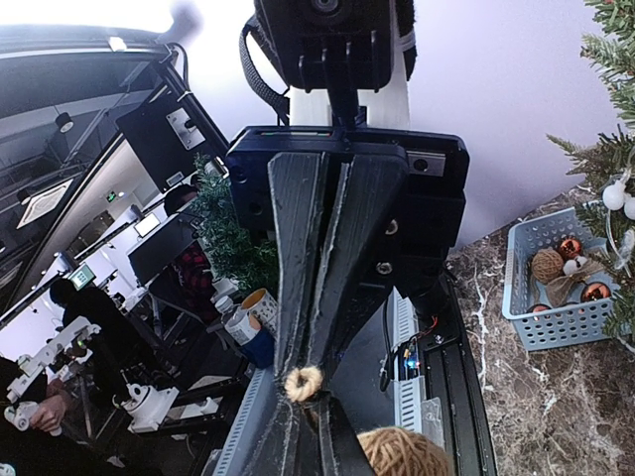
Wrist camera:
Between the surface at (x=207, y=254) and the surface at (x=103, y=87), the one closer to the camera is the surface at (x=207, y=254).
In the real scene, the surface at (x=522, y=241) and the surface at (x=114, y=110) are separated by 4495 millimetres, point to point.
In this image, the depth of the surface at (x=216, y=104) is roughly 698 millimetres.
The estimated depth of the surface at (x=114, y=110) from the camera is 3606 millimetres.
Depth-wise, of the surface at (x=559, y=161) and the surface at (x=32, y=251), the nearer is the surface at (x=559, y=161).
